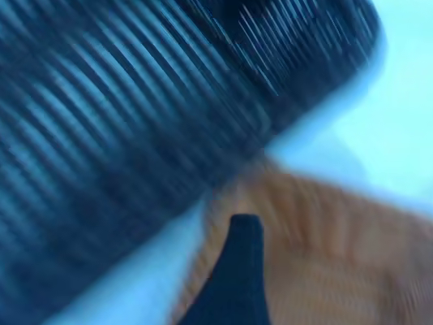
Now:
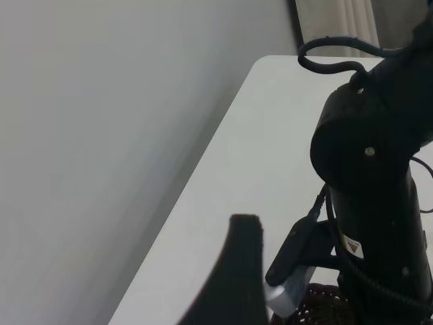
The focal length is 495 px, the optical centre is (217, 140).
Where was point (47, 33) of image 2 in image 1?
out of view
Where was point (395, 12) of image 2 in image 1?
out of view
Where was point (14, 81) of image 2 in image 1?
out of view
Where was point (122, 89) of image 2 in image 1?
out of view
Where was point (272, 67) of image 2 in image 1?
out of view
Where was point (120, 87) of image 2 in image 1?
out of view
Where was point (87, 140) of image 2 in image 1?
out of view
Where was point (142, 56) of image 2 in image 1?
out of view
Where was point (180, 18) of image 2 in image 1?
out of view
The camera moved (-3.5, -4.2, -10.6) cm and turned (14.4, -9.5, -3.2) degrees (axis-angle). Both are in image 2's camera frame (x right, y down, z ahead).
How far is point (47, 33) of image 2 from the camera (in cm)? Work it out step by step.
Same point in image 1: out of view, so can't triangulate
Estimated depth ≈ 70.2 cm
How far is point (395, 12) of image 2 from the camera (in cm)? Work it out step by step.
Same point in image 1: out of view, so can't triangulate
Estimated depth ≈ 154.0 cm
